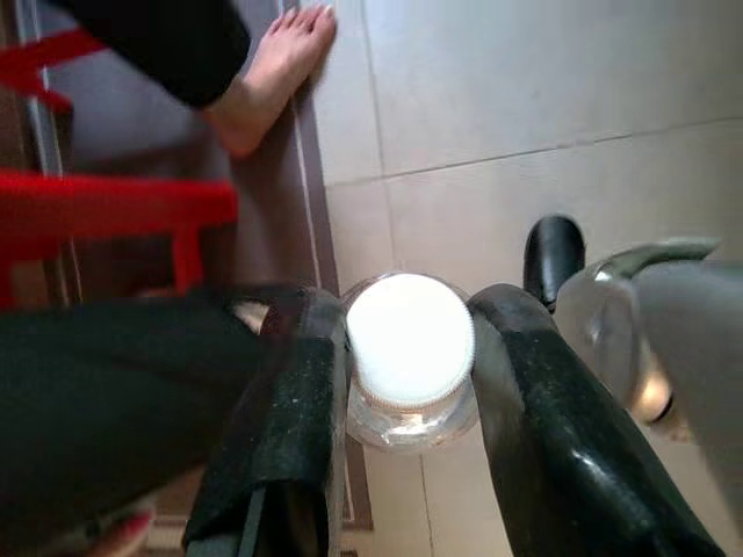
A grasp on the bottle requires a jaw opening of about 2.3 centimetres.
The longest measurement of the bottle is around 3.8 centimetres.
